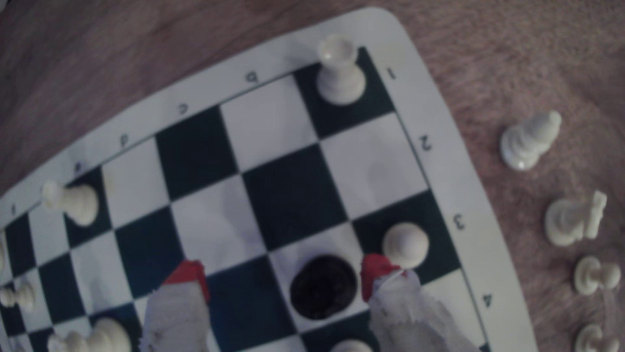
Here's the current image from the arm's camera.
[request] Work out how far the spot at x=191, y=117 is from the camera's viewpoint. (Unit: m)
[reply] Around 0.184 metres.
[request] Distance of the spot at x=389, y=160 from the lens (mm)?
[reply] Around 172 millimetres.
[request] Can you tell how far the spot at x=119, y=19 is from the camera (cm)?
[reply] Around 20.4 centimetres.
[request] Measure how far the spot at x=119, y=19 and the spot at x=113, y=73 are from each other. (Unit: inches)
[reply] Around 1.7 inches.
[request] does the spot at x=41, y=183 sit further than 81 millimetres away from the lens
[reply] Yes.
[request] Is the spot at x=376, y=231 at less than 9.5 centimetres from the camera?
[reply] No.
